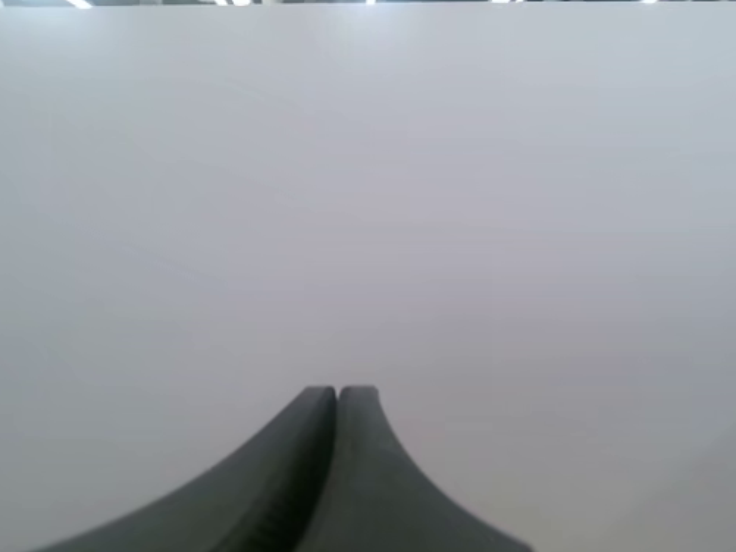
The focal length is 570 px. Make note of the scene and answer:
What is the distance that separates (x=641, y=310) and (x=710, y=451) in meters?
0.174

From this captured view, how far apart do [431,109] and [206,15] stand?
0.203m

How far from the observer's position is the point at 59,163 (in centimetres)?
50.6

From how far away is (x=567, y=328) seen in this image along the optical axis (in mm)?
534

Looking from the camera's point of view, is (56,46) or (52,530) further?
(52,530)

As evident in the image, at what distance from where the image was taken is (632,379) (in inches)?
21.42

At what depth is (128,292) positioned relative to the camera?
525 mm

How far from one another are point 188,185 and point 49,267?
14.5cm

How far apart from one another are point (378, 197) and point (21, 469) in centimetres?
41.8

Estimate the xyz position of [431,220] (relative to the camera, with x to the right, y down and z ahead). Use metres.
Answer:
(0.058, -0.050, 0.515)

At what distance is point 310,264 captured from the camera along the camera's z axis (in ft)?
1.706

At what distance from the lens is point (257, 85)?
495 mm

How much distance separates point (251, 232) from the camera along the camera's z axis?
51.6 centimetres

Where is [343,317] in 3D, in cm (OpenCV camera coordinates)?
(-2.2, 3.9, 52.8)

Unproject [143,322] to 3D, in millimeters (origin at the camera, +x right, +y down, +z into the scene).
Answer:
(-202, 42, 530)

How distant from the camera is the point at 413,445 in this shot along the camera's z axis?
0.550 m

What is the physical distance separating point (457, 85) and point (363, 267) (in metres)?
0.181

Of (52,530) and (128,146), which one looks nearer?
(128,146)

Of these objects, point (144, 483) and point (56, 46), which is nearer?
point (56, 46)

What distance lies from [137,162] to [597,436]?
50.1cm

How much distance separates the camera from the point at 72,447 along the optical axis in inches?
21.56
